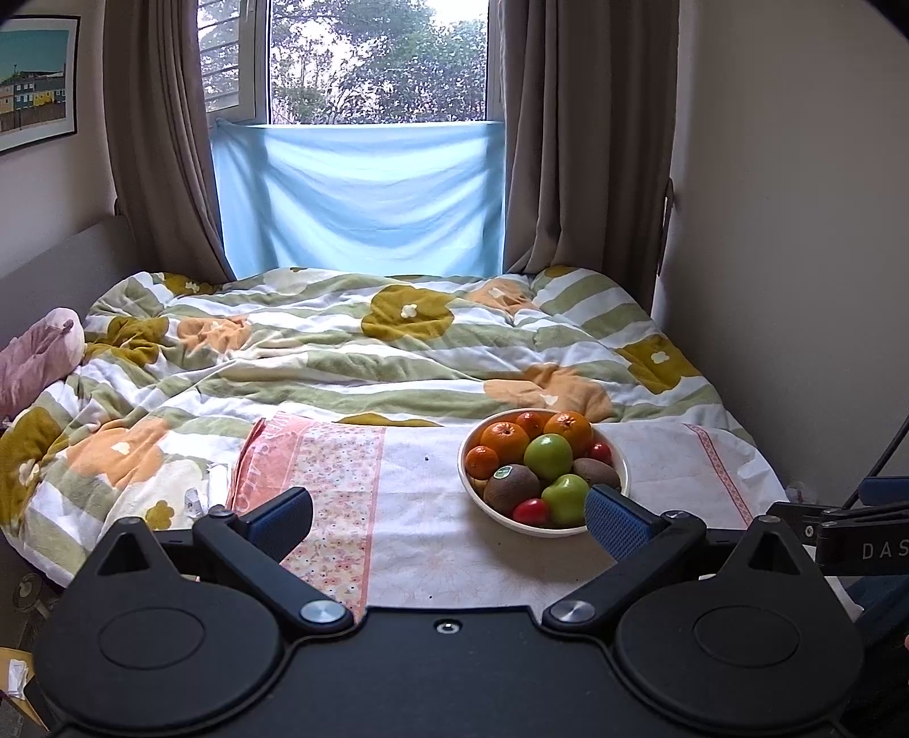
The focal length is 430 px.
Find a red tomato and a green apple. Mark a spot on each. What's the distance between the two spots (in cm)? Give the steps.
Red tomato: at (532, 511), depth ≈ 40.5 cm
Green apple: at (566, 495), depth ≈ 40.7 cm
Gap in the image plane ≈ 3.9 cm
Depth gap = 40.7 − 40.5 = 0.2 cm
Straight-line distance = √(gap in the image plane² + depth gap²) = √(3.9² + 0.2²) = 3.9 cm
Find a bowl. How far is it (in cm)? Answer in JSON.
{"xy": [506, 416], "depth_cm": 54.1}
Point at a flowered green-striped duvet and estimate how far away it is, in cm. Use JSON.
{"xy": [184, 365], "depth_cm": 99.3}
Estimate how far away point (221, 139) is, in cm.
128.7
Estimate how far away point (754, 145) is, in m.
0.806
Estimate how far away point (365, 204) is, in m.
1.520
